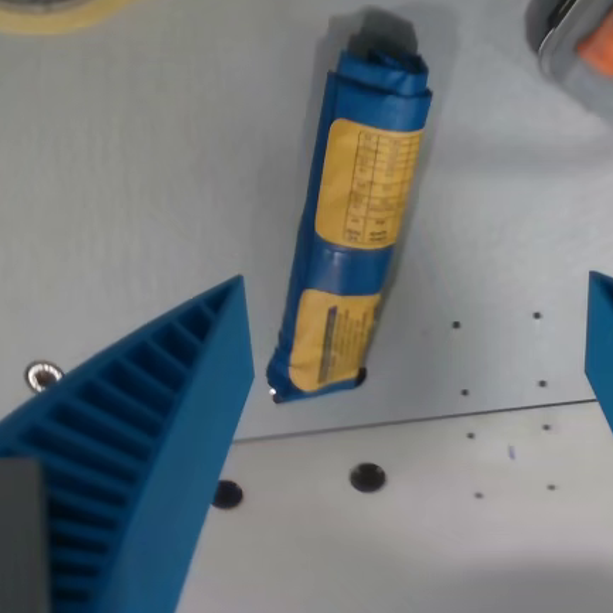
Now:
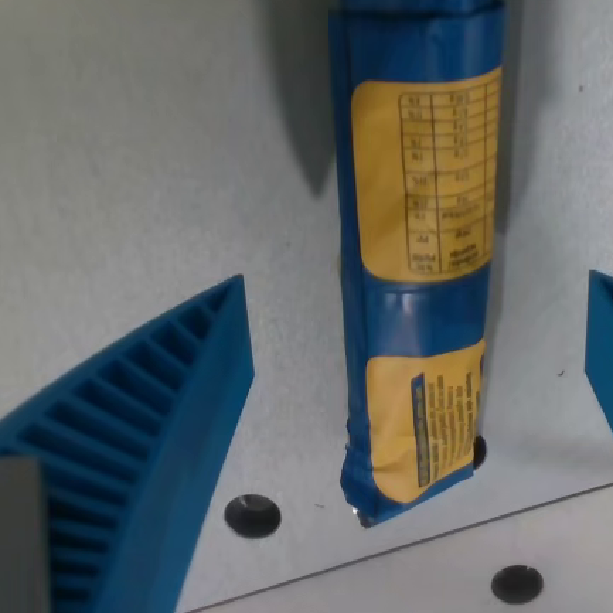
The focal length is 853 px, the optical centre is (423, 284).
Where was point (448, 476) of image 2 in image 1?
[338, 381]
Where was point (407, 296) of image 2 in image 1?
[337, 253]
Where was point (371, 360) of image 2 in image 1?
[306, 290]
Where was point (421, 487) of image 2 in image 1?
[318, 383]
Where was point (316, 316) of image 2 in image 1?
[274, 258]
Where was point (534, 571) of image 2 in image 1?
[381, 470]
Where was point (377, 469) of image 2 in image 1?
[293, 365]
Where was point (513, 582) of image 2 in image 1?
[364, 476]
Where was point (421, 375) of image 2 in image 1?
[335, 307]
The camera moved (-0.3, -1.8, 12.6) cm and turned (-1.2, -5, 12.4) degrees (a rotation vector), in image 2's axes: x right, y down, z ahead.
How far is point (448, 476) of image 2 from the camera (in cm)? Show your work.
Same point in image 1: (338, 381)
Lens distortion: small
Without the rotation = (338, 381) rotated by (1.2, 5, -12.4) degrees = (433, 371)
Shift in y = 371 − 476 = -105 px
Pixels from centre = 371 − 284 = 87 px
Depth = (focal length × move down − pixels from centre × move ahead) ÷ shift = (853 × (-1.8) − 87 × 12.6) ÷ (-105) = (-1535.4 − 1096.2) ÷ (-105) = -2631.6 ÷ (-105) = 25.1 cm
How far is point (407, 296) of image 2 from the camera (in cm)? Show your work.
Same point in image 1: (337, 253)
Lens distortion: small
Without the rotation = (337, 253) rotated by (1.2, 5, -12.4) degrees = (405, 247)
Shift in y = 247 − 296 = -49 px
Pixels from centre = 247 − 284 = -37 px
Depth = (focal length × move down − pixels from centre × move ahead) ÷ shift = (853 × (-1.8) − (-37) × 12.6) ÷ (-49) = (-1535.4 − (-466.2)) ÷ (-49) = -1069.2 ÷ (-49) = 21.8 cm
